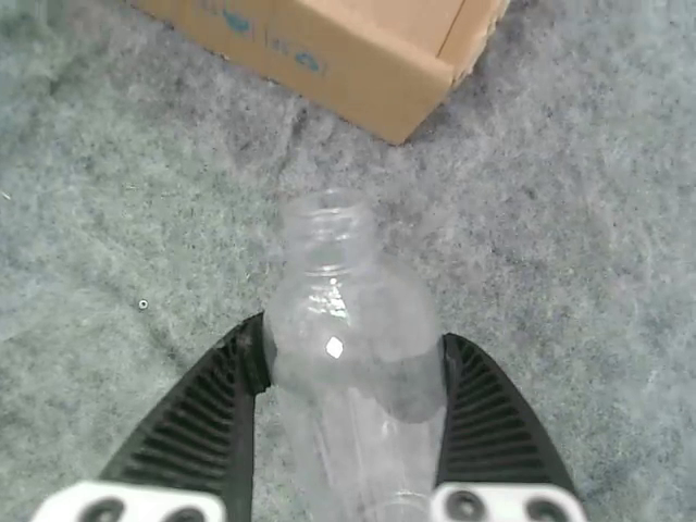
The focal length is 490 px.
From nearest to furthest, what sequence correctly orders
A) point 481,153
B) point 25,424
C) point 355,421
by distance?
point 355,421 < point 25,424 < point 481,153

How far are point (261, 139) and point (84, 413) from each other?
0.349 ft

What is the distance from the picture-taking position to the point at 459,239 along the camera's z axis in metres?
0.18

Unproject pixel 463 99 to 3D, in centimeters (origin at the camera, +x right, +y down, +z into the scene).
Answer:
(4.1, -6.3, 19.1)

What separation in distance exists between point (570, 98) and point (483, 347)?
108 millimetres

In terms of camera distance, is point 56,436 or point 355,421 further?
point 56,436

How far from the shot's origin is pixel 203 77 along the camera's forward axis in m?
0.17

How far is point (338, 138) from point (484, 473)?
0.420 feet

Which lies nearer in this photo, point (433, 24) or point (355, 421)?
point (355, 421)

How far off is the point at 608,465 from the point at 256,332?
144 mm

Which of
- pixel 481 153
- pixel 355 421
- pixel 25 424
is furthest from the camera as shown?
pixel 481 153

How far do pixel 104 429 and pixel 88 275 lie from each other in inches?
1.92

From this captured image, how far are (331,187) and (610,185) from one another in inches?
4.48

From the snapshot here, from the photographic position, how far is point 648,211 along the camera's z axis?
20.0cm

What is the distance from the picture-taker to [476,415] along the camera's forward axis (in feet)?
0.33

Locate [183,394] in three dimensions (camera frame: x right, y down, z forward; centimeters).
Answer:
(-3.7, 2.8, 10.3)

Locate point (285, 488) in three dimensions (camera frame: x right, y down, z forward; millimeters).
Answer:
(-24, 75, 163)

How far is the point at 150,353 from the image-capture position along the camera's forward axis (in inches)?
6.29

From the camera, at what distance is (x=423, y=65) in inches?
5.01

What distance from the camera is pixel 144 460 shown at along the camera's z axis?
0.278 ft

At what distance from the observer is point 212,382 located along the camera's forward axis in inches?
4.26

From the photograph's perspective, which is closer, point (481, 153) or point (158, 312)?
point (158, 312)

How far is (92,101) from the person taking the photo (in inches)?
6.53
